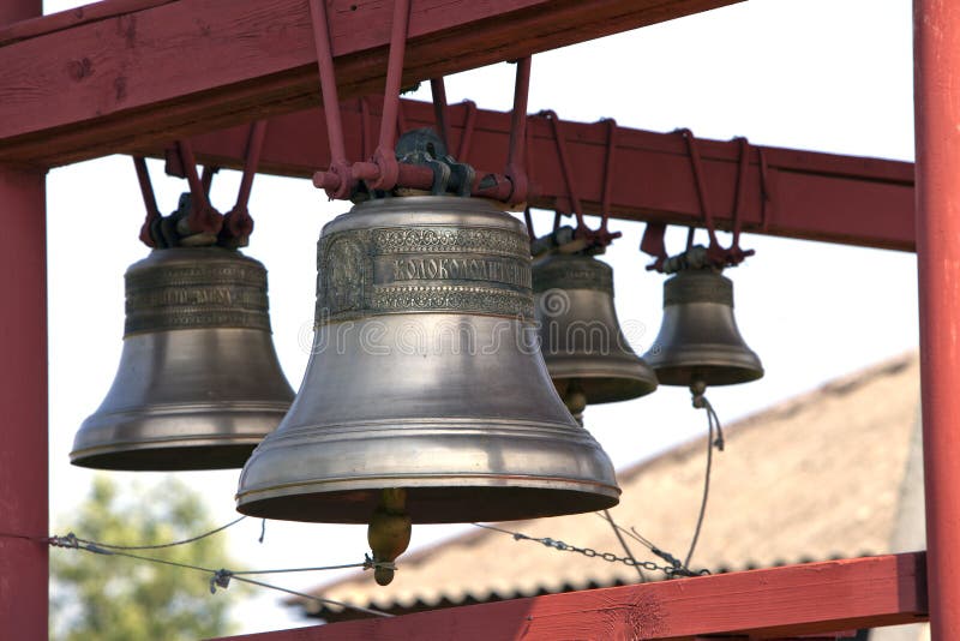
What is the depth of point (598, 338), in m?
10.148
